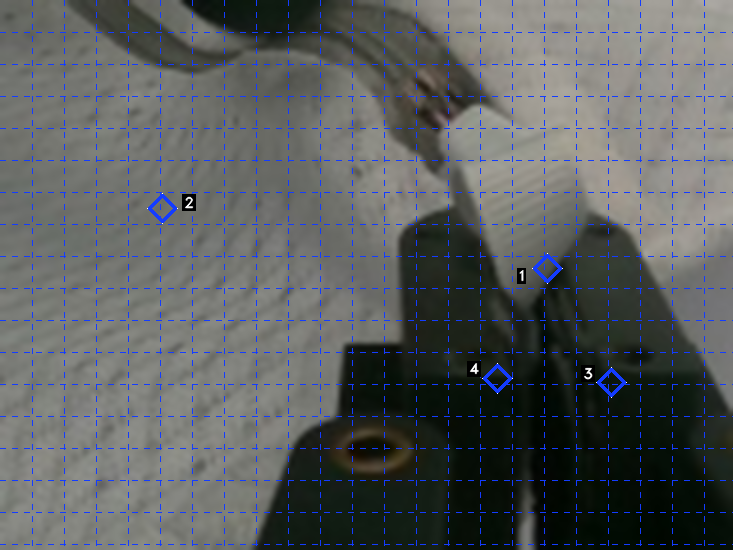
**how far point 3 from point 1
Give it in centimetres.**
2.1 centimetres

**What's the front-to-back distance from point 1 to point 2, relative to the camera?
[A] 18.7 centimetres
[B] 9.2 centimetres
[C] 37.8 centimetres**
B

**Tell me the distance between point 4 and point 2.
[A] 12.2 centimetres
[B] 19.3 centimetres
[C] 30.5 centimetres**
A

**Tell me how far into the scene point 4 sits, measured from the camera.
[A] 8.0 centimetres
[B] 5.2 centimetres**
A

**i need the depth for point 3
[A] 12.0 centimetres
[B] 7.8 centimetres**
B

